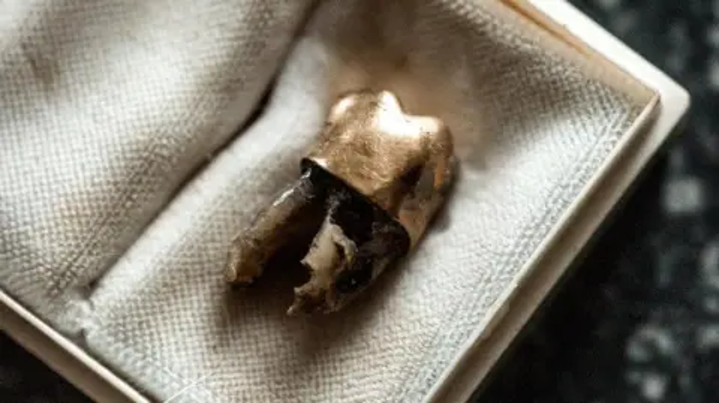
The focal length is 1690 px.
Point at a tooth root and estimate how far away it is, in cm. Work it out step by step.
Pixel: (273, 231)
Edge pixels: (226, 280), (315, 188)
Size in pixels = sqrt((315 - 226)^2 + (280 - 188)^2) = 128 px
True size: about 1.0 cm
Distance = focal length * true size / size in pixels = 1690 * 1.0 / 128 = 13.2 cm
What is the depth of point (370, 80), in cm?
14.2
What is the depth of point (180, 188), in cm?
13.9
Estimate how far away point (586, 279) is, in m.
0.145
